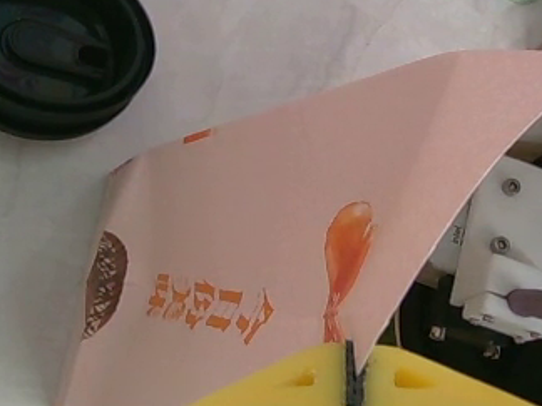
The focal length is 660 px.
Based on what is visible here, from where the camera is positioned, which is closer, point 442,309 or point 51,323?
point 442,309

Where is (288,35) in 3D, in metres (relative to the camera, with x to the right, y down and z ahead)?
(0.011, -0.100, 0.388)

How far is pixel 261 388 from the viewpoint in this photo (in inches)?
3.16

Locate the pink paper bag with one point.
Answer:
(293, 216)

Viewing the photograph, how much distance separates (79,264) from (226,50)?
0.455ft

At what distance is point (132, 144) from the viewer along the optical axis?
1.097 feet

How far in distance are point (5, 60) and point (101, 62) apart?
0.131 feet

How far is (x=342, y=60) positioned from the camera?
0.40 m

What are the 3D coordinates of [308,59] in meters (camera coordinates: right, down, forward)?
(0.023, -0.087, 0.392)

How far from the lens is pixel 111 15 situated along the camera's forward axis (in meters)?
0.32

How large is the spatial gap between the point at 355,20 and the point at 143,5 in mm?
140

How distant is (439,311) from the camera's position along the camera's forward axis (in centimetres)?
19.2

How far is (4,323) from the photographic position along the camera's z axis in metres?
0.30

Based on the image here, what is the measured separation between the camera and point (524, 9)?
1.644 ft

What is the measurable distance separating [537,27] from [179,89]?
31.8cm

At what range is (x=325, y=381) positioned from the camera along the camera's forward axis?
0.08 meters

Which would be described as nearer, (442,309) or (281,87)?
(442,309)

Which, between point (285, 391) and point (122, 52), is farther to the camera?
point (122, 52)
